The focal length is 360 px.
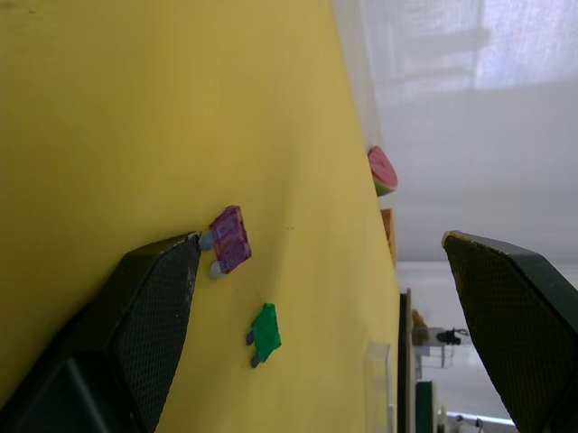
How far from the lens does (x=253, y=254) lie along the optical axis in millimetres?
136

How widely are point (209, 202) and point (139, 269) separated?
46 millimetres

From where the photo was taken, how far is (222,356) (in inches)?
4.33

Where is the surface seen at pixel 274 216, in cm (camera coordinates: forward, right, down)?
(15.7, -0.7, 0.0)

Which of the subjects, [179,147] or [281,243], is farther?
[281,243]

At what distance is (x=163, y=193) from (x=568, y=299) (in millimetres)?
90

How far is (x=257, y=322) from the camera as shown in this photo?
0.437 feet

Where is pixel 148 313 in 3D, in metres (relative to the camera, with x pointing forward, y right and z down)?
(0.066, -0.026, 0.018)

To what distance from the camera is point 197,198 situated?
4.16 inches

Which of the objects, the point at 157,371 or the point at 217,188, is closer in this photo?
the point at 157,371

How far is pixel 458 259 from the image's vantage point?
9.3cm

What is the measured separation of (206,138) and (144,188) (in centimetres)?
3.1

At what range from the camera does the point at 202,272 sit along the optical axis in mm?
103

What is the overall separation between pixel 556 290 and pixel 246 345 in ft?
0.313

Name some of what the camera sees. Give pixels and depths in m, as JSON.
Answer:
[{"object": "purple fuse", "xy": [230, 240], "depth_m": 0.113}, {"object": "green fuse", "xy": [264, 333], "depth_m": 0.135}]

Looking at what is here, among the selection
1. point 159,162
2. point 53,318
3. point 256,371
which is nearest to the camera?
point 53,318

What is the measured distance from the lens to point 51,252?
0.207ft

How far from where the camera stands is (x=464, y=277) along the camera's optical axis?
88 millimetres
